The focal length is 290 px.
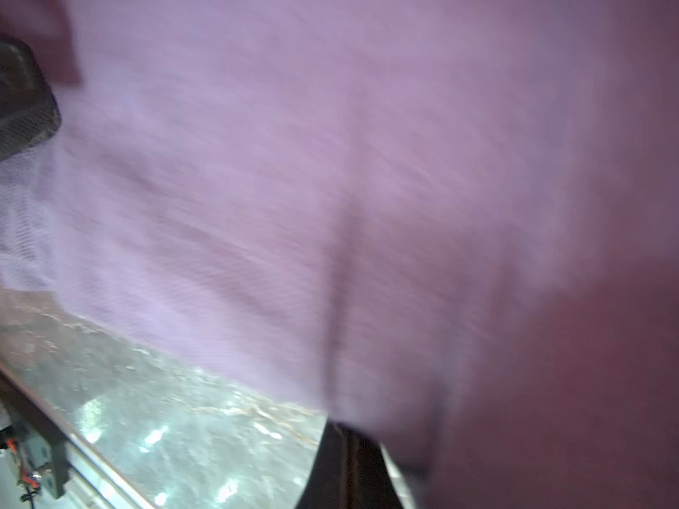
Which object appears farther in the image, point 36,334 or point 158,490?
point 36,334

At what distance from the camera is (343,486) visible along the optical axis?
0.061 meters

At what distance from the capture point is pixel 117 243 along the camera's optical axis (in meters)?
0.102

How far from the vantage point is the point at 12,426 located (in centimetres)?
27.6

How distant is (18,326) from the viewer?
0.253 metres

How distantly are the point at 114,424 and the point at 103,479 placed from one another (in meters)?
0.073

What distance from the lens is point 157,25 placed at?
0.236 feet

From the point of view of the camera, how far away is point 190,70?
71mm

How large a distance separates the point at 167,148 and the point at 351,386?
0.090 meters

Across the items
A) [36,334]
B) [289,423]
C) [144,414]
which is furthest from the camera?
[36,334]

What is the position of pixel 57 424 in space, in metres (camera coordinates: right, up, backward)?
(-0.250, -0.141, -0.260)

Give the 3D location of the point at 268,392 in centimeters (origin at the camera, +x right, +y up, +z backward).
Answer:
(-3.0, -5.4, -12.2)

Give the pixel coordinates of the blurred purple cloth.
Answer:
(294, 199)

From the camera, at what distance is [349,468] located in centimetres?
6.5

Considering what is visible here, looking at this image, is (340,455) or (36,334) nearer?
(340,455)

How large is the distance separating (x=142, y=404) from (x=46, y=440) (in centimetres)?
15.3

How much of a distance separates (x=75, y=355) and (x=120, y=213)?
191 millimetres

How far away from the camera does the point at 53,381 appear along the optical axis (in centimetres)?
24.4
